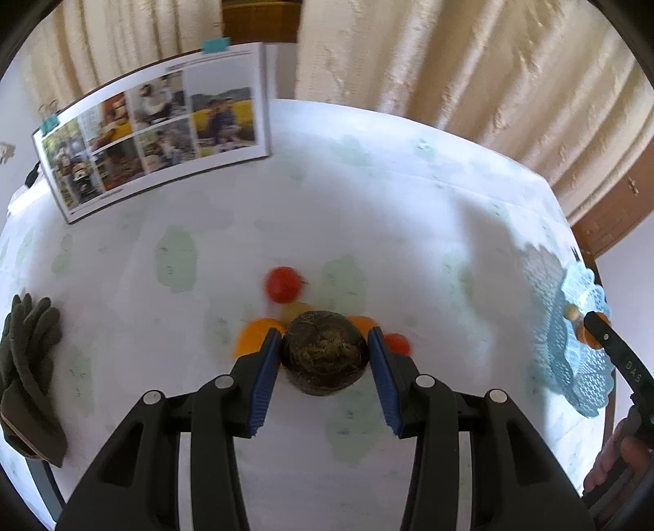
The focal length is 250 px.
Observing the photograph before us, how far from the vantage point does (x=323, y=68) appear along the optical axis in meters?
0.429

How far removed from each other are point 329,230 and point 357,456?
0.660 ft

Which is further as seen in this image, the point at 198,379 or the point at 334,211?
the point at 334,211

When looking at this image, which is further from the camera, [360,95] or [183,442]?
[360,95]

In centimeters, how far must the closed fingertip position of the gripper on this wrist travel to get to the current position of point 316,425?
8.8

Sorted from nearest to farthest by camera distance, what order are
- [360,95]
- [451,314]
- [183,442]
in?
[183,442], [451,314], [360,95]

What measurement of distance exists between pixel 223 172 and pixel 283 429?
0.859 feet

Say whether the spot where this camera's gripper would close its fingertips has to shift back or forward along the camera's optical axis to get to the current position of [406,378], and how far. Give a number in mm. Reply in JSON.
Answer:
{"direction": "back", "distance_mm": 51}

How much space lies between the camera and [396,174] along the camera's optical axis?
28.6cm

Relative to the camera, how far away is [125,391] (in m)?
0.144

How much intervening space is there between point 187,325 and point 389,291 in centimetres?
17.6

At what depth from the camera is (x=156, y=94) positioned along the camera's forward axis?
6.44 inches

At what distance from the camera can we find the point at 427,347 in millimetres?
200

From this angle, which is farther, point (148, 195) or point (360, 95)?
point (360, 95)

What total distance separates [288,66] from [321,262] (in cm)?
46.9

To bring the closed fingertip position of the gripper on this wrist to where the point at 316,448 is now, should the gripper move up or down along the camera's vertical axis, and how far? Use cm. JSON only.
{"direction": "down", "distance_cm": 9.9}

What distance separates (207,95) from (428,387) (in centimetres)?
29.2

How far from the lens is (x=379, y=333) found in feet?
0.359

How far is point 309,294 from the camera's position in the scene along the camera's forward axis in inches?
8.17

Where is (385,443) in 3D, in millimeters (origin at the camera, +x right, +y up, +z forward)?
(48, -138, 160)

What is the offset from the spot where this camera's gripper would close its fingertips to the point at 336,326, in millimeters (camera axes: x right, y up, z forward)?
(6, 9, -17)

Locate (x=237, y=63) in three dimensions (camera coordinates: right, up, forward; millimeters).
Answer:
(-87, 207, 177)

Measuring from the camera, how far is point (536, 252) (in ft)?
0.907

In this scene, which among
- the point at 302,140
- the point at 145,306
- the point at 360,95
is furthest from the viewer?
the point at 360,95

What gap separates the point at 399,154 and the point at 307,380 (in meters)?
0.308

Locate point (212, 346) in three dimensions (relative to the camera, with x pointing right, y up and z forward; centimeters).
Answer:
(-8.8, -6.0, 17.7)

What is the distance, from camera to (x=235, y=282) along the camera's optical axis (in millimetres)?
203
